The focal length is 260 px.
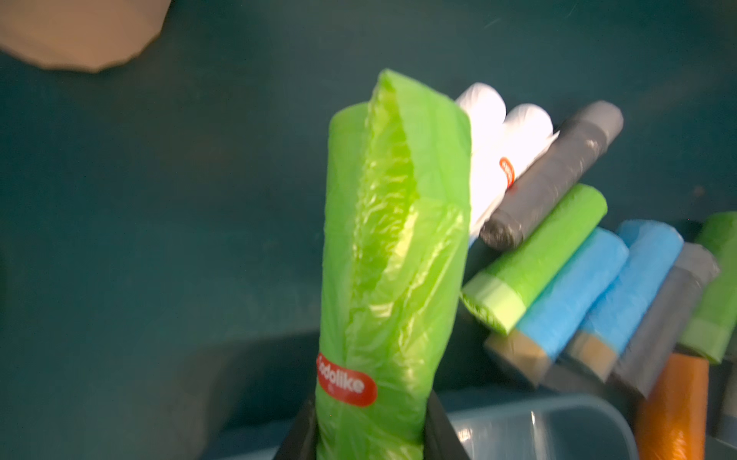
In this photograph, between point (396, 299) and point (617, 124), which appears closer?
point (396, 299)

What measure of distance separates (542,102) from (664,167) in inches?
6.68

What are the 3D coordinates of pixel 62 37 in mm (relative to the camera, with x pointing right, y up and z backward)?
(-220, 140, -188)

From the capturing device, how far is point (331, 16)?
24.7cm

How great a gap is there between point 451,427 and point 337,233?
5.9 centimetres

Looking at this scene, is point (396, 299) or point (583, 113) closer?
point (396, 299)

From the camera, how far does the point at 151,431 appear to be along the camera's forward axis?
0.212 m

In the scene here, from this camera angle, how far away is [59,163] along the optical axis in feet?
0.686

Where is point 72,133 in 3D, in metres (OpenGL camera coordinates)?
(-0.239, 0.084, -0.211)

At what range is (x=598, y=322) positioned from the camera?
0.236m

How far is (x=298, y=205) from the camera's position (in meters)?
0.236

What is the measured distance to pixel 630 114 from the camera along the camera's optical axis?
0.297m

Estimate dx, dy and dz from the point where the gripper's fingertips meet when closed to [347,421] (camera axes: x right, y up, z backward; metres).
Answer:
(-0.005, 0.006, 0.026)

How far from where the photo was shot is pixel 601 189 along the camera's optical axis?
28.7cm

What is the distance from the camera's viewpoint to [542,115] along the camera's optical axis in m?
0.233

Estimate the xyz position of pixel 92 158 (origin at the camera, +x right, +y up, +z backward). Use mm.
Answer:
(-225, 65, -213)

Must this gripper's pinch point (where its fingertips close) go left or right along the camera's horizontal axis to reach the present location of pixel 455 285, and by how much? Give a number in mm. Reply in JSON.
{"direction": "right", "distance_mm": 24}

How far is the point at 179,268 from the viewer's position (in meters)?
0.220

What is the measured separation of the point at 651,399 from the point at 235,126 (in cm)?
47.0

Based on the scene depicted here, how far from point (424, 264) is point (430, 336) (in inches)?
0.72

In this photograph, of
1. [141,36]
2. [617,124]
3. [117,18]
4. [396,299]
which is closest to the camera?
[396,299]

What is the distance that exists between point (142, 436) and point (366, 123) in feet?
0.966

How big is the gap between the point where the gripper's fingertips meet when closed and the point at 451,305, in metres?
0.049

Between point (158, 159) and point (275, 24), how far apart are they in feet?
0.511

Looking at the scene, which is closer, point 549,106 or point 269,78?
point 269,78

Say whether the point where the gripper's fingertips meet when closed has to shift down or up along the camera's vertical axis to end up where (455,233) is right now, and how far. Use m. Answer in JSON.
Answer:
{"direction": "up", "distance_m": 0.052}

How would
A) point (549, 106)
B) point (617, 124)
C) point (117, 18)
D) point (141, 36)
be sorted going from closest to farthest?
point (117, 18) → point (141, 36) → point (617, 124) → point (549, 106)
